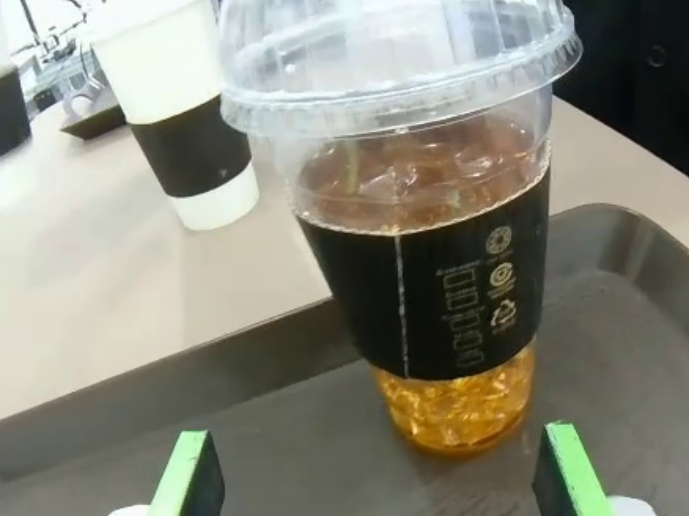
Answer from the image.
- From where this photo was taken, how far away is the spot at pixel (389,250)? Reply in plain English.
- Its depth is about 13.6 centimeters.
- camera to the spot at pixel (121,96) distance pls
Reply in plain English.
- I'd say 33.4 centimeters.
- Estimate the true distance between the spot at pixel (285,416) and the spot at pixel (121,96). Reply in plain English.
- About 22.6 centimeters.
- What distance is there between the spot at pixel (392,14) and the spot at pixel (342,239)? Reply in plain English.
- Looks like 5.6 centimeters.
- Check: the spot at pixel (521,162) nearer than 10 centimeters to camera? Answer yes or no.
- No.
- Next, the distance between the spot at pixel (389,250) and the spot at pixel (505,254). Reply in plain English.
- I'd say 3.1 centimeters.
